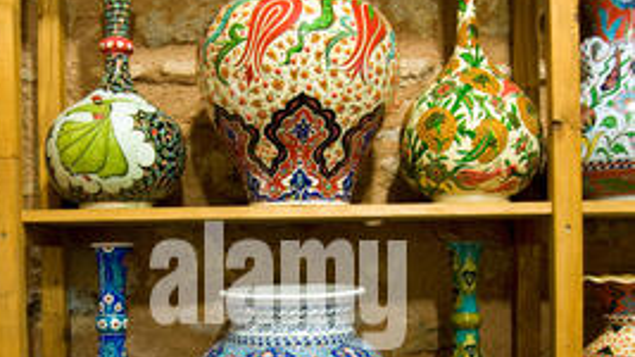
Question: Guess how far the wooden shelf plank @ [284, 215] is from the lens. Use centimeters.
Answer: It's roughly 130.7 centimeters from the lens.

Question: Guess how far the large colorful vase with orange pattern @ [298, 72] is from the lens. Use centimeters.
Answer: It's roughly 129.0 centimeters from the lens.

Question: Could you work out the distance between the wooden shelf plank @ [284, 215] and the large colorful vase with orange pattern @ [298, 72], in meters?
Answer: ~0.150 meters

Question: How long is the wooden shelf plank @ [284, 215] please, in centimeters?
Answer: About 56.3 centimeters.

